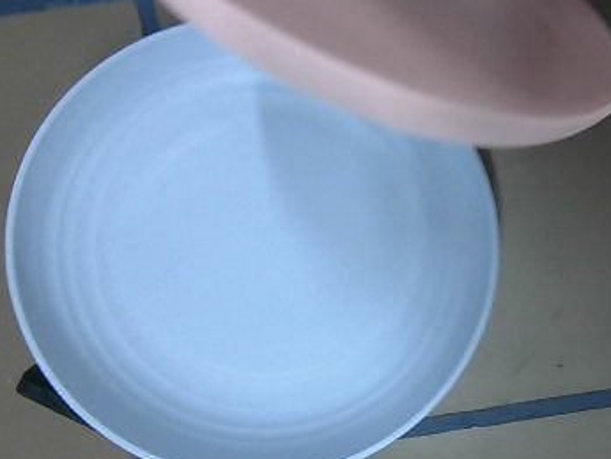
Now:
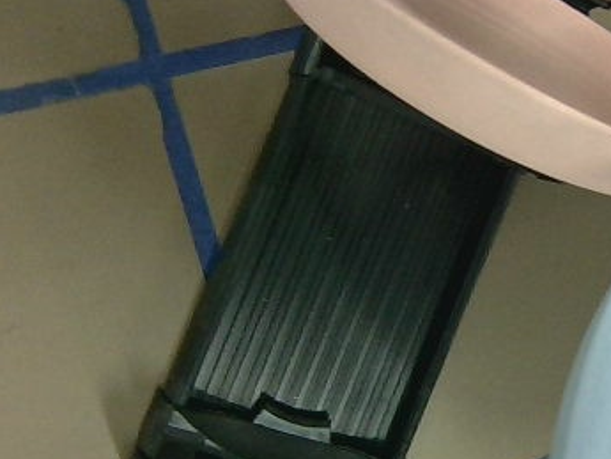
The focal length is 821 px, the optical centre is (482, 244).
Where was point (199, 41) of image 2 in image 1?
out of view
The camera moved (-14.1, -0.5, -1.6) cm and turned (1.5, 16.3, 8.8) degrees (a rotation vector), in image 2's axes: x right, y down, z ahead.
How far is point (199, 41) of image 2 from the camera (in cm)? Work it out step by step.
Match in image 1: out of view, so can't triangulate
Estimated depth ~ 34.4 cm
